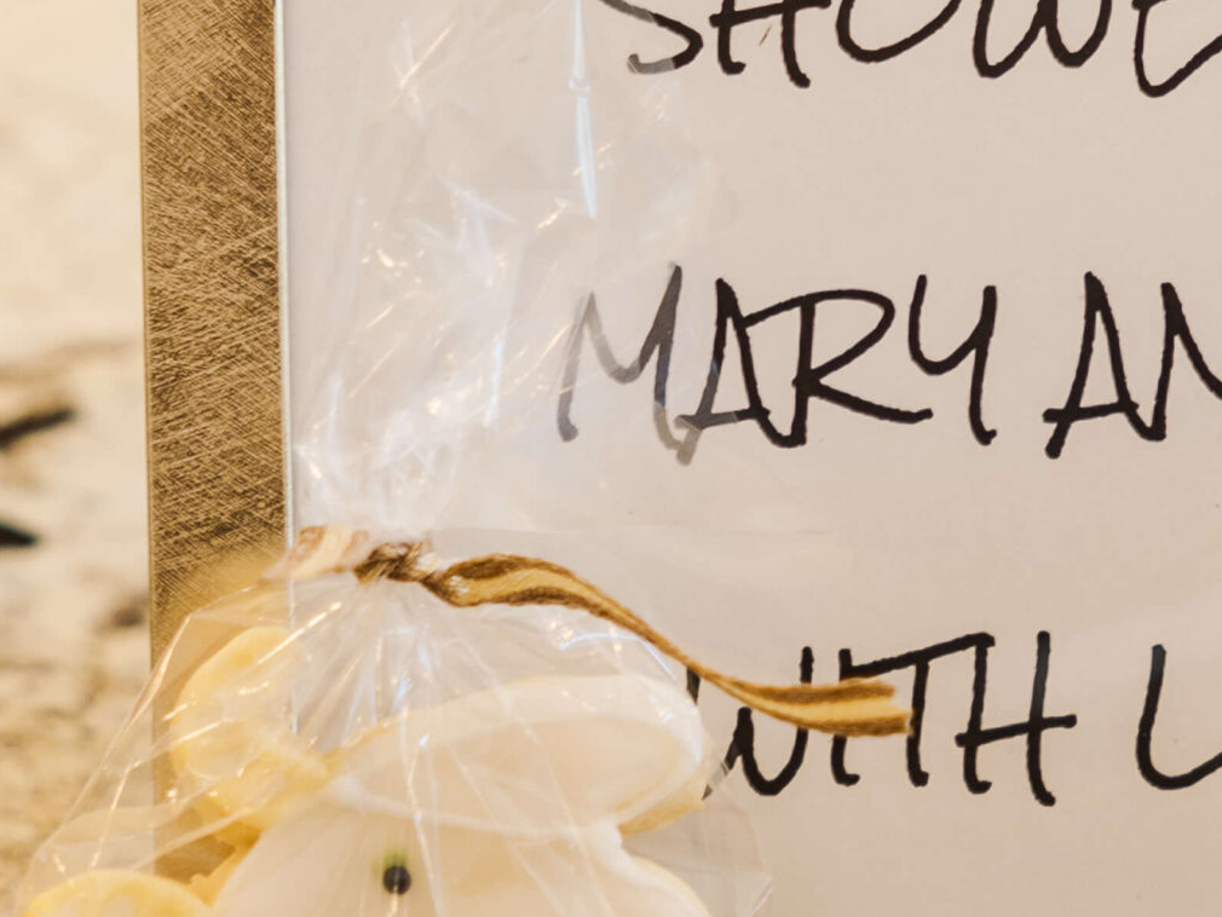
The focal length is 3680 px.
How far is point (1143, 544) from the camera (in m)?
0.44
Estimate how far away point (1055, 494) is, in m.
0.44
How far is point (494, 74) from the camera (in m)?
0.44
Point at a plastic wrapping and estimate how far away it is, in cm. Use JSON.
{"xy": [405, 826], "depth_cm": 39.6}
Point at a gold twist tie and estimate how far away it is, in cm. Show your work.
Pixel: (591, 600)
Edges: (306, 531), (900, 724)
Span in the image = √((900 − 306)² + (724 − 531)²) = 625 px
Real span ≈ 7.1 cm
Depth = focal length × real span / span in the image = 3680 × 7.1 / 625 = 41.8 cm
